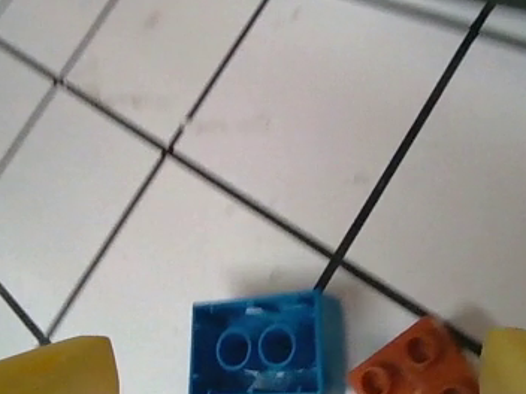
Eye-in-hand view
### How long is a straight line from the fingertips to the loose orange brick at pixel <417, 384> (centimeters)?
8.7 cm

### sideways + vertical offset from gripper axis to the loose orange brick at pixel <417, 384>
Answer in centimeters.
3.6 cm to the right, 6.1 cm down

